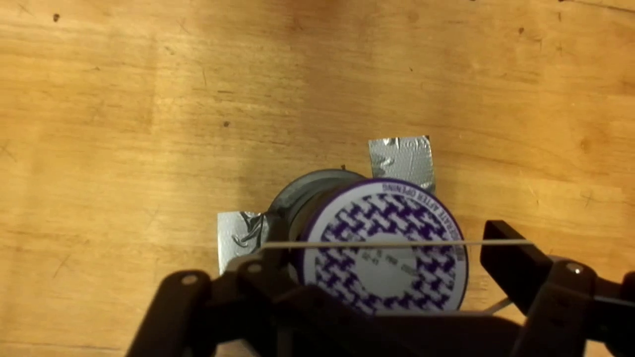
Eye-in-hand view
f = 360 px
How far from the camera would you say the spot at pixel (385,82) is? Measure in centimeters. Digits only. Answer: 28.7
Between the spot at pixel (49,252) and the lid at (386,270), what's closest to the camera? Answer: lid at (386,270)
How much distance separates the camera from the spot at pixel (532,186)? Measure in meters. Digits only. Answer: 0.292
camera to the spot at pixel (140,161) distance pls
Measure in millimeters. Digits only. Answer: 266
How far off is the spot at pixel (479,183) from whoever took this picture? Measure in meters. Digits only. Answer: 0.288
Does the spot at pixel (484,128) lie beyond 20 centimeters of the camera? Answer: yes
